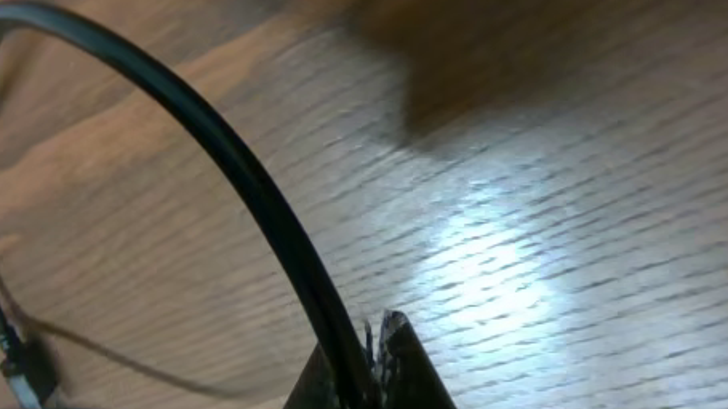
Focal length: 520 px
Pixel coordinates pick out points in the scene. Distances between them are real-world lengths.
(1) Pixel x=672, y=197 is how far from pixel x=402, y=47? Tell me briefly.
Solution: About 0.068 m.
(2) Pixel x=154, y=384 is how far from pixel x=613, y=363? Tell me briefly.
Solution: About 0.152 m.
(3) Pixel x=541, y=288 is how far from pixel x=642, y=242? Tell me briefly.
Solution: About 0.026 m.
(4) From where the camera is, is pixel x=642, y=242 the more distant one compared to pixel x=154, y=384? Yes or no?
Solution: no
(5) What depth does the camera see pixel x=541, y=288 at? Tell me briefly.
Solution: 0.133 m.
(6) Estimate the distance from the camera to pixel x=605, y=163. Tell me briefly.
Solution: It's roughly 0.115 m from the lens.
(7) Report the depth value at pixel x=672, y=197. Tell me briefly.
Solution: I'd say 0.114 m.
